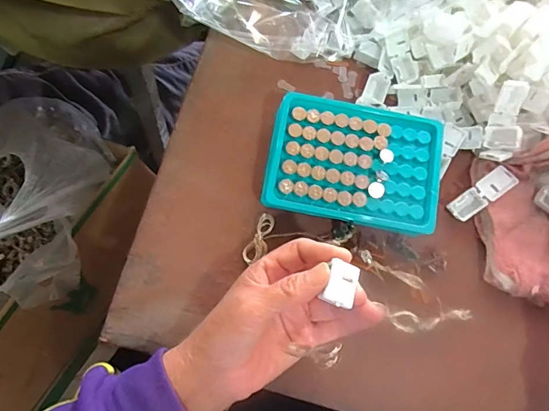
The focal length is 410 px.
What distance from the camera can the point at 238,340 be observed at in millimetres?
263

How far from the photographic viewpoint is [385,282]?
1.145 ft

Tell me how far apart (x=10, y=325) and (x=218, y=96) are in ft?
1.316

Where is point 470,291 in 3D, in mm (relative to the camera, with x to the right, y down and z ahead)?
(154, 68, 351)

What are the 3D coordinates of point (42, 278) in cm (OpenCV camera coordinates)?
(-27.9, 8.8, 46.6)

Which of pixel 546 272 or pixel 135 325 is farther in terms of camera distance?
pixel 546 272

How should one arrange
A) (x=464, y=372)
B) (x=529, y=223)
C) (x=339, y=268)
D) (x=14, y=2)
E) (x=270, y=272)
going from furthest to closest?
(x=14, y=2) → (x=529, y=223) → (x=464, y=372) → (x=270, y=272) → (x=339, y=268)

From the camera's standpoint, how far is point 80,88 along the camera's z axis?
78.6 centimetres

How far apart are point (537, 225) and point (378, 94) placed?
17.3 centimetres

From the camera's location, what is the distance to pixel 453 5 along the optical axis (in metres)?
0.396

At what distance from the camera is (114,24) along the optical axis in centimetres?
43.9

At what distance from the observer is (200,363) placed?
0.268 m

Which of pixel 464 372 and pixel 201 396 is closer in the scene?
pixel 201 396

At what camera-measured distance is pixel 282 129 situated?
13.32 inches

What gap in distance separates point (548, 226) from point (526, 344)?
0.324ft

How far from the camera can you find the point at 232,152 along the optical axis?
0.371 metres

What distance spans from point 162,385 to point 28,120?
0.524m

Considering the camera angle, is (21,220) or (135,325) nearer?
(135,325)

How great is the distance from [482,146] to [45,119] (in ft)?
2.088

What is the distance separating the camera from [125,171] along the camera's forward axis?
0.593m

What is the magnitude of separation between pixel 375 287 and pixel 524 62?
22.4 cm

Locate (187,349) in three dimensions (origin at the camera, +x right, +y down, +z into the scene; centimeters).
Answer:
(-6.0, 9.8, 27.6)

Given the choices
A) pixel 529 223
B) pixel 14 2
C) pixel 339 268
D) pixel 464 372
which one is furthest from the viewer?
pixel 14 2
